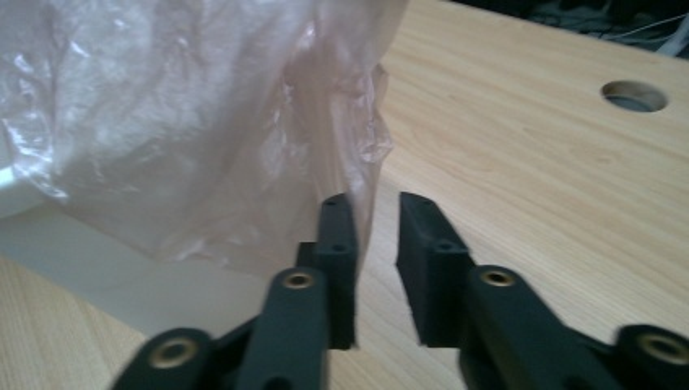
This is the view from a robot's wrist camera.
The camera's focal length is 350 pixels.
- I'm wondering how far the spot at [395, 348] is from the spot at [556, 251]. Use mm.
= 118
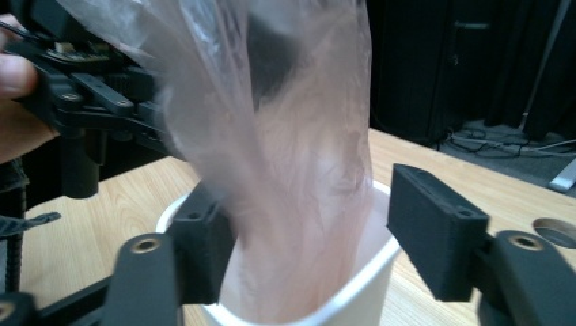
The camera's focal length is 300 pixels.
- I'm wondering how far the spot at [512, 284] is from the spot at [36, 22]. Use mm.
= 245
